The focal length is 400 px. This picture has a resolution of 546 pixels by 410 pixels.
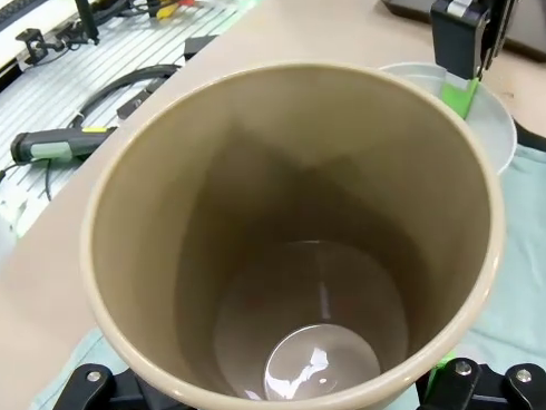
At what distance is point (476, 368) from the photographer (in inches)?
3.60

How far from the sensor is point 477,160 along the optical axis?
0.266ft

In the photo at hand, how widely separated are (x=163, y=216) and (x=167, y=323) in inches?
1.19

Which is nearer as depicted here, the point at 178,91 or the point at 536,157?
the point at 536,157

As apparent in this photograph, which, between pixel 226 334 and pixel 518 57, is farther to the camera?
pixel 518 57

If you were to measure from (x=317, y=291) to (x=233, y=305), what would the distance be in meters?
0.035

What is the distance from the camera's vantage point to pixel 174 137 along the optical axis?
0.108 metres

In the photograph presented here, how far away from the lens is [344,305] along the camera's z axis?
0.163m

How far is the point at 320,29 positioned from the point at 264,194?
0.410m

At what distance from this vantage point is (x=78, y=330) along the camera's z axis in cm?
25.4

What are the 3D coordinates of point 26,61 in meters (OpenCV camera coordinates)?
(-0.545, -0.305, 0.734)

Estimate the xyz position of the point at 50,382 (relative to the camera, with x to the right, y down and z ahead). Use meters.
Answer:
(-0.153, 0.121, 0.230)

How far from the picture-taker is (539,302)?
0.235 meters

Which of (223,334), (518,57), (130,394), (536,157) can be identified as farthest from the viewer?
(518,57)

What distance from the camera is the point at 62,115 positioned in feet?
2.065

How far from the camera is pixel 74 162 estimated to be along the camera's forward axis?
554mm

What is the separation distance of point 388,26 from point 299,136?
443 mm

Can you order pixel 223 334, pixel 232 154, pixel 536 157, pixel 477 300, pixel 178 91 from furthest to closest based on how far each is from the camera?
pixel 178 91, pixel 536 157, pixel 223 334, pixel 232 154, pixel 477 300

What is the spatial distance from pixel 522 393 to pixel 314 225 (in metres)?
0.092

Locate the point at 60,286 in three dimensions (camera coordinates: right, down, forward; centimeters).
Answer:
(-16.1, 6.2, 27.4)

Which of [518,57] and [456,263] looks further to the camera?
[518,57]

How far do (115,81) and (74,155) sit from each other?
0.194 meters

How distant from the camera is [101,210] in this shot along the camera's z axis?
0.090 metres
